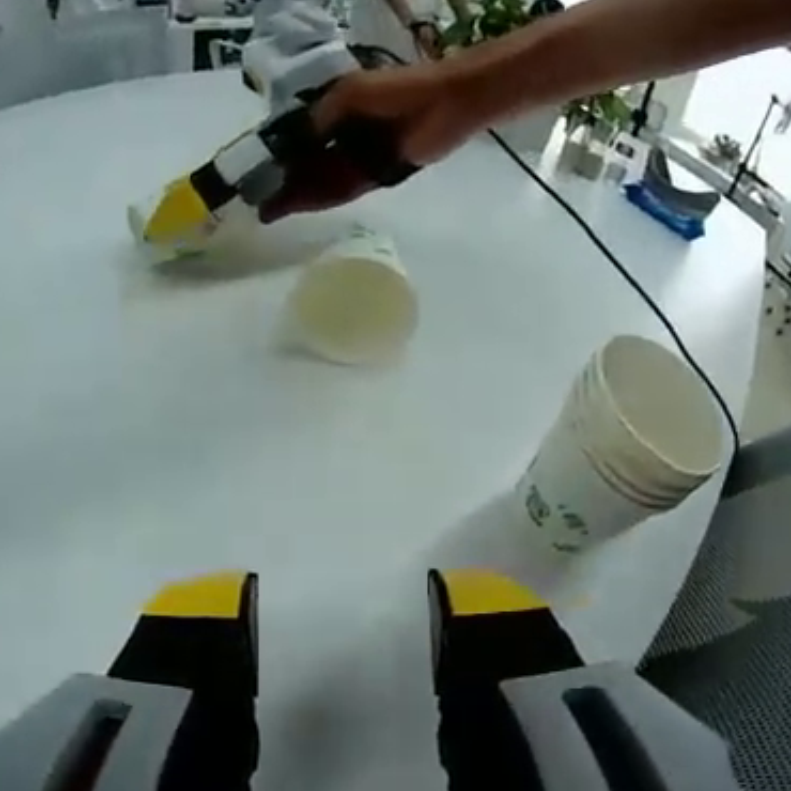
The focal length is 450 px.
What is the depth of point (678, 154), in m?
2.359
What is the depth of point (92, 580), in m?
0.167
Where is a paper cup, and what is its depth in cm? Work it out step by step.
Location: (353, 304)
Edges: (307, 270), (413, 330)
Apparent size = √((413 - 307)² + (330 - 270)²) = 122 px
Physical size ≈ 7.4 cm
Depth = focal length · physical size / apparent size = 450 · 7.4 / 122 = 27.3 cm
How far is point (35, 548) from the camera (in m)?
0.169
